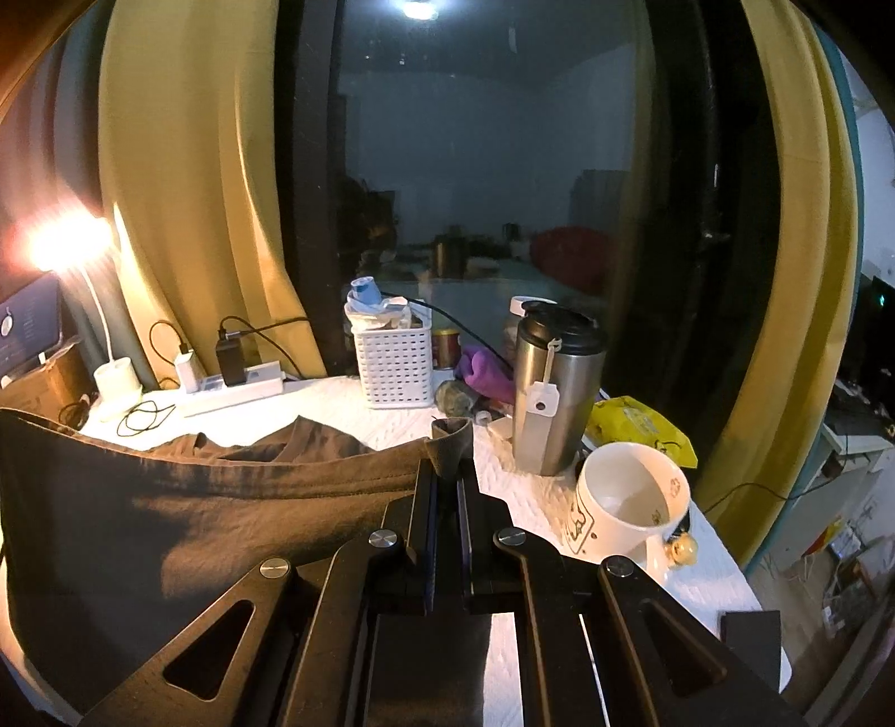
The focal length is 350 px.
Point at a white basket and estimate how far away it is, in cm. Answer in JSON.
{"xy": [392, 359], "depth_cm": 43.1}
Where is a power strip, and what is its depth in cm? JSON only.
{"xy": [262, 379], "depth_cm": 48.8}
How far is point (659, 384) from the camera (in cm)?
76.1
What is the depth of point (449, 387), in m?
0.446
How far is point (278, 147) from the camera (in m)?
0.371
